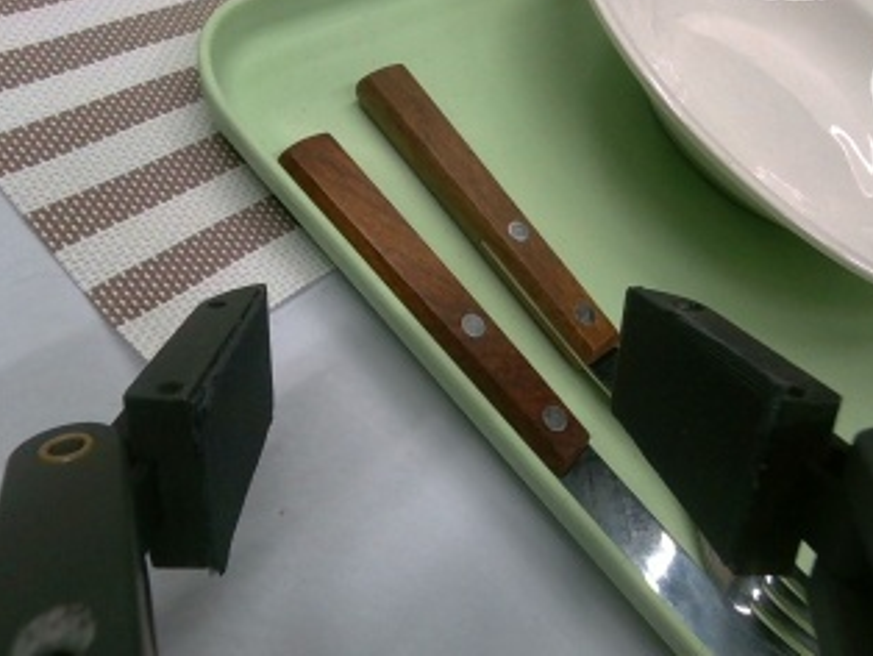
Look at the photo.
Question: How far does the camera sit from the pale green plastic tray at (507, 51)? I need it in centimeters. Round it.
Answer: Estimated at 21 centimeters.

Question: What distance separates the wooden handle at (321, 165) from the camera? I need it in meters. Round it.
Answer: 0.15 meters.

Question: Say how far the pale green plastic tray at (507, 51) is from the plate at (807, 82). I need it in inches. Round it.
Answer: It's about 6 inches.

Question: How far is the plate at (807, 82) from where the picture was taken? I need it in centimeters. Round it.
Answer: Estimated at 25 centimeters.

